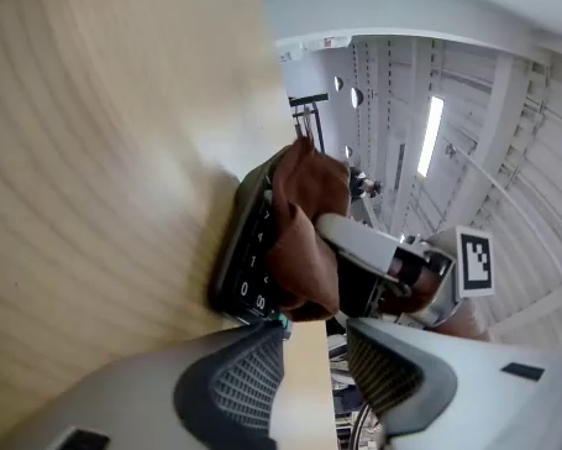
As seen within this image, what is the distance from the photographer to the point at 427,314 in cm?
11.5

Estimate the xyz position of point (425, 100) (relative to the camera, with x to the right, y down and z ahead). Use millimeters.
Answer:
(2541, -2335, 2368)

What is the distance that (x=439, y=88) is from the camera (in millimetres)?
1941

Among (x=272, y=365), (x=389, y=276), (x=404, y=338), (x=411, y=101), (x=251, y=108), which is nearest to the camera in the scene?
(x=404, y=338)

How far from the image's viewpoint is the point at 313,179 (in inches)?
6.52

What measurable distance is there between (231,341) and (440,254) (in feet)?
0.55

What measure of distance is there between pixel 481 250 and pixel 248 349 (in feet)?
0.68

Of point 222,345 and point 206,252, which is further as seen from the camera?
point 206,252

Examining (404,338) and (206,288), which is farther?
(206,288)

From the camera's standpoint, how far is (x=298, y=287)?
4.21 inches

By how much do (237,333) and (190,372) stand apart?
1.49 inches

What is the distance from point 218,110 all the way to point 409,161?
170.01 inches

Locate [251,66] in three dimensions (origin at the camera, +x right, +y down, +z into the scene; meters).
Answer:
(-0.050, -0.225, 0.219)

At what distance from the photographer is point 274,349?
9.8 cm

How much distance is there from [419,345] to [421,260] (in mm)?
99

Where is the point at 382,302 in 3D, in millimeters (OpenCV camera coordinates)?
(96, 76, 154)

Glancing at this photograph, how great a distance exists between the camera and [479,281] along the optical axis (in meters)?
0.11

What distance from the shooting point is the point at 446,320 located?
0.12 m

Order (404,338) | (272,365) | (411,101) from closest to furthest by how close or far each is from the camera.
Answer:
(404,338), (272,365), (411,101)

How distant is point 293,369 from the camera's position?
7.65 inches

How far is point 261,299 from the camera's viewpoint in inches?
4.37

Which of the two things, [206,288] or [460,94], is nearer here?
[206,288]

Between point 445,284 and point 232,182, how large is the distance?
195mm
